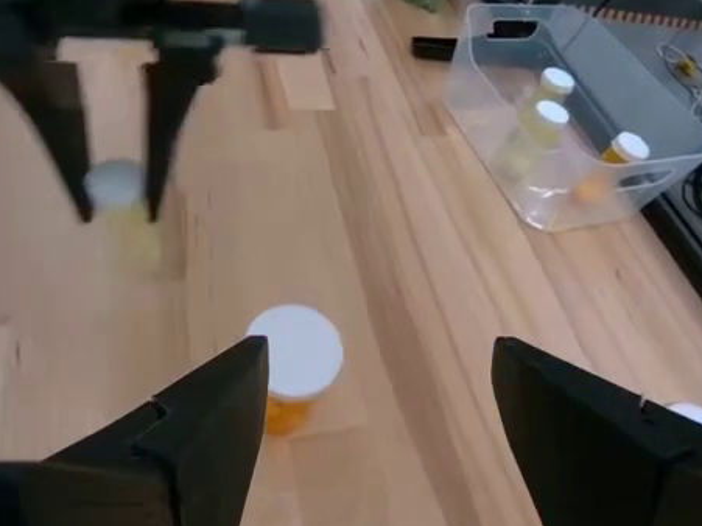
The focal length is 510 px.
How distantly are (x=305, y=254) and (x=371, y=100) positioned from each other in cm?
18.8

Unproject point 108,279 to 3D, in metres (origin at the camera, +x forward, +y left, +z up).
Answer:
(0.297, 0.145, -0.010)

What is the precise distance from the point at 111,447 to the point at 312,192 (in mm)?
324

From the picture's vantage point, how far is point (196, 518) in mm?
66

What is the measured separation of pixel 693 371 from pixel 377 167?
0.896 ft

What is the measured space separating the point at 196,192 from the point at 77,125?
129mm

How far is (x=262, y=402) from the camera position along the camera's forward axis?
0.317ft

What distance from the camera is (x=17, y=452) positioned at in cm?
23.6

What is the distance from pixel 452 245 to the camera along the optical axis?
0.377 metres

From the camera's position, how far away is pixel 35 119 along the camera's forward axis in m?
0.206

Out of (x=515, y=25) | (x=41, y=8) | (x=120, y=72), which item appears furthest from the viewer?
(x=515, y=25)

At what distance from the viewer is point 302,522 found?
24.9 cm

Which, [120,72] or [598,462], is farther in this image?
[120,72]

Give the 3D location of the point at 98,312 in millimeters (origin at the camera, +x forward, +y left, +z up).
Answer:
(285, 144, -28)

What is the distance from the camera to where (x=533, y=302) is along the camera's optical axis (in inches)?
14.29

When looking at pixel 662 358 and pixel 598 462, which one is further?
pixel 662 358

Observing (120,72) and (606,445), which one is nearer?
(606,445)

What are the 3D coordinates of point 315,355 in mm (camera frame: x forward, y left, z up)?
(230, 16, -42)

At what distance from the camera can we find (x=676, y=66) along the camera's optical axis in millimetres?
2674

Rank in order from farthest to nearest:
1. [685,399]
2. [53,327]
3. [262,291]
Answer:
[685,399], [262,291], [53,327]

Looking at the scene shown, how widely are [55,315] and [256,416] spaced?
0.237 meters

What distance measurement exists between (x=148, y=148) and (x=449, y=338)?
0.212 m

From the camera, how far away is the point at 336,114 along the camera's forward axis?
434 millimetres
